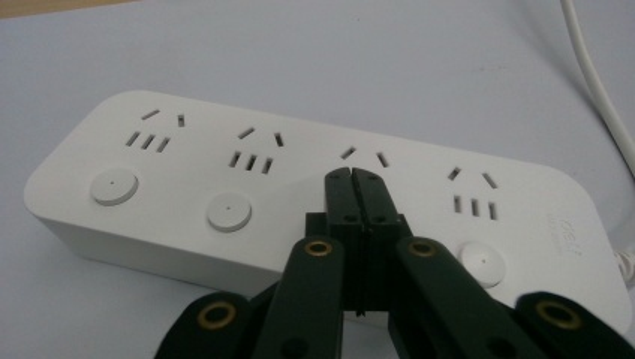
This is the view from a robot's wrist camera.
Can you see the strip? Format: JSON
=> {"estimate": true}
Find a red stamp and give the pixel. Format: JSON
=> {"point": null}
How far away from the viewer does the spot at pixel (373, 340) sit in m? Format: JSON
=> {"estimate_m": 0.104}
